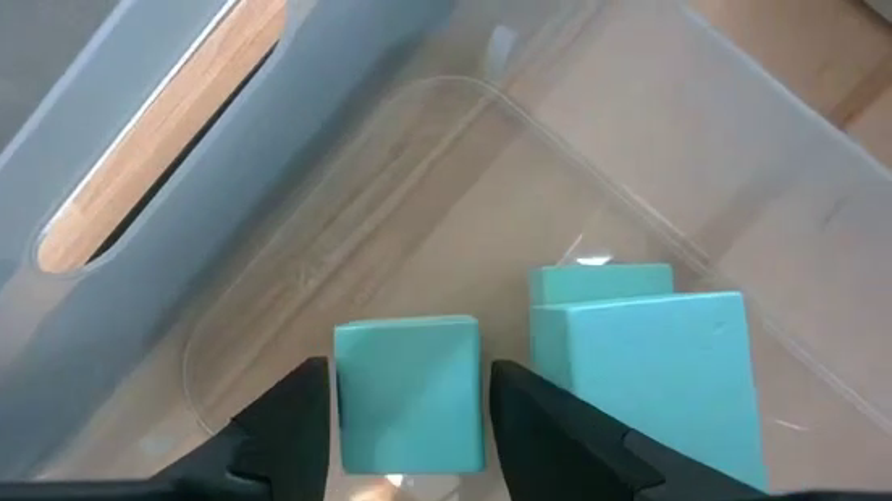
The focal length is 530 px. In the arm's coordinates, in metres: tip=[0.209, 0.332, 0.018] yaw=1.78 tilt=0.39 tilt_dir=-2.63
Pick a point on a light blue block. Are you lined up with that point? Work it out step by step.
Light blue block: at (645, 354)
Where the gripper would land: (426, 387)
Offset right in the image ~ 0.037 m
Offset up in the image ~ 0.009 m
Image right, in the arm's axes = (cos(yaw), sin(yaw)) = (cos(1.78), sin(1.78)) = (-0.208, 0.978)
Image up, in the arm's axes = (-sin(yaw), cos(yaw)) = (-0.978, -0.208)
Move = offset right * image right + offset up * image up = 0.037 * (-0.208, 0.978) + 0.009 * (-0.978, -0.208) = (-0.016, 0.034) m
New position = tip + move = (0.209, 0.332) + (-0.016, 0.034) = (0.193, 0.366) m
Distance to move = sqrt((-0.016)**2 + 0.034**2) = 0.038 m
Lined up (within 0.02 m)? 0.038 >= 0.02, so no
